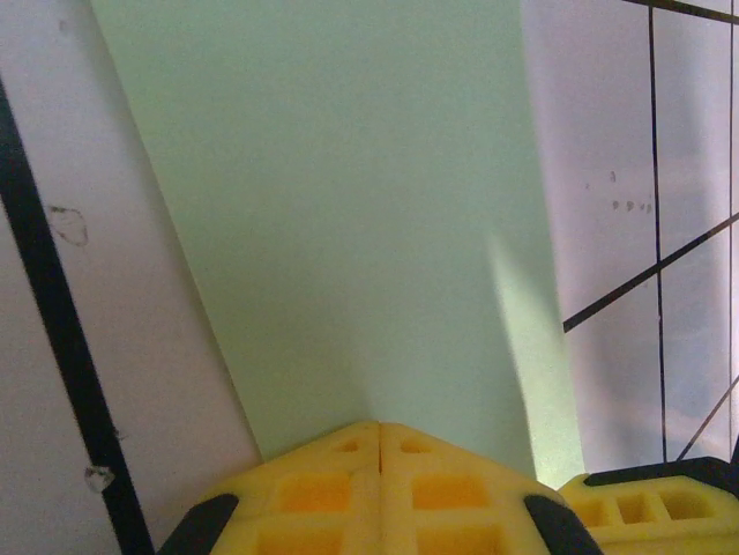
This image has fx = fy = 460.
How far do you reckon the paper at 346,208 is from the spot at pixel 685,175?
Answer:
0.184 m
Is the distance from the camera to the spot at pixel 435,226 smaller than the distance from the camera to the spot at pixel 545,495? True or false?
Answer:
false
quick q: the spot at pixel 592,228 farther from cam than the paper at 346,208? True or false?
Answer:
true
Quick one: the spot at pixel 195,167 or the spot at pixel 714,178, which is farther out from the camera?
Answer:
the spot at pixel 714,178
